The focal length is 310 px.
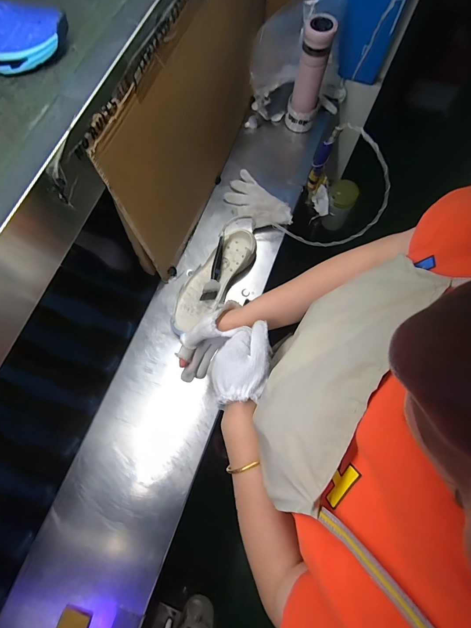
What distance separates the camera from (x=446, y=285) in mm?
227

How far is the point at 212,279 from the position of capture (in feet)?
2.31

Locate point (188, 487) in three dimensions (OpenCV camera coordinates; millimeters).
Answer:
(-92, 342, 607)

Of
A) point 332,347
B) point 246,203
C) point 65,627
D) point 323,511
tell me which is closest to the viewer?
point 323,511

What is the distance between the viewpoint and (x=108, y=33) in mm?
395

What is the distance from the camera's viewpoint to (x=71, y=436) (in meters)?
0.67

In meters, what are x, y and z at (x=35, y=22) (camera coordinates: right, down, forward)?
(-0.235, -0.342, 0.373)

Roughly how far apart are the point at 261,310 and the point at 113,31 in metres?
0.40

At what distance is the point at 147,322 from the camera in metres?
0.71

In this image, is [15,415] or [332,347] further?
[15,415]

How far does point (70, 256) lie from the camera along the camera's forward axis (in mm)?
772

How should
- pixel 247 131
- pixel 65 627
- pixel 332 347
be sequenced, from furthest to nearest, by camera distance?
pixel 247 131 > pixel 65 627 > pixel 332 347

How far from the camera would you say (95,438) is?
0.63 m

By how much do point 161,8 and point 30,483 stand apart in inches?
33.93

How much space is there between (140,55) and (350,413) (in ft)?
1.58

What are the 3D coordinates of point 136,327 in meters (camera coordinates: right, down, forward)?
(-0.235, 0.034, 0.738)

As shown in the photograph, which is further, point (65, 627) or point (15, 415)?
point (15, 415)

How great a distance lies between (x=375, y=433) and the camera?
0.700ft

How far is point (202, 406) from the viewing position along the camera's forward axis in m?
0.65

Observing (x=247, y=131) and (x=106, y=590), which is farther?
(x=247, y=131)

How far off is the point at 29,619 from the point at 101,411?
37.3 cm

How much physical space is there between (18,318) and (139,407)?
0.934ft

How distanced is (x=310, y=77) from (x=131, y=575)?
1150mm
